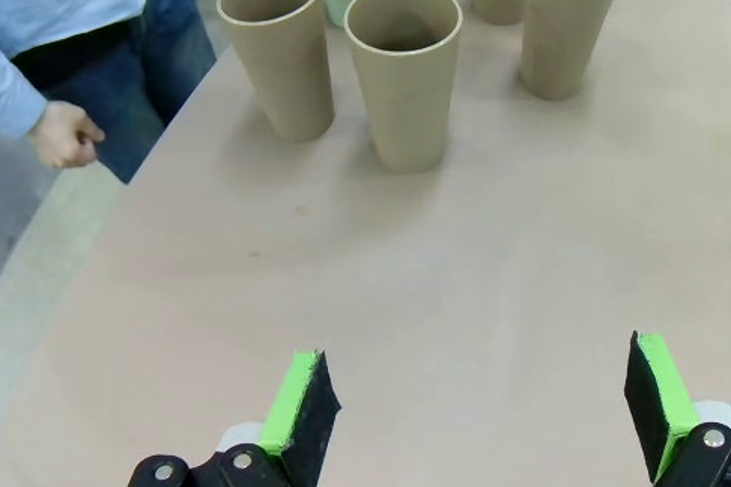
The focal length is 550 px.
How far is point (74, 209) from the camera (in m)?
1.573
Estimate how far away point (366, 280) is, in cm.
44.9
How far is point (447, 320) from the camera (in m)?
0.429
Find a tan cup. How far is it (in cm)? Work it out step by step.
Location: (274, 57)
Edges: (246, 68), (324, 37)
Size in the image = sqrt((324 - 246)**2 + (68 - 37)**2) = 84 px
True size ~ 7.1 cm
Distance from the camera = focal length * true size / size in the image = 550 * 7.1 / 84 = 46.5 cm
